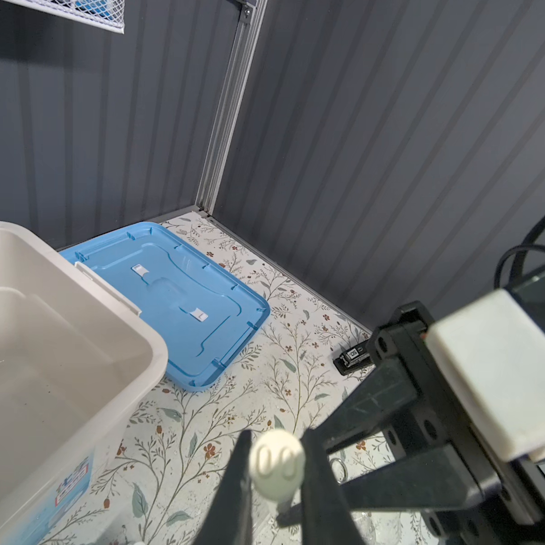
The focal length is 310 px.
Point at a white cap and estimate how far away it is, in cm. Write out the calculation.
Pixel: (276, 464)
Opposite edges: (248, 464), (303, 468)
Apparent size = √((303 - 248)² + (468 - 464)²) = 55 px
Physical size ≈ 1.4 cm
Distance = focal length · physical size / apparent size = 310 · 1.4 / 55 = 7.9 cm
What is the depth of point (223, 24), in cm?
61.1
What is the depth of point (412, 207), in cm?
62.9
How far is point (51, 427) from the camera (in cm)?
34.1
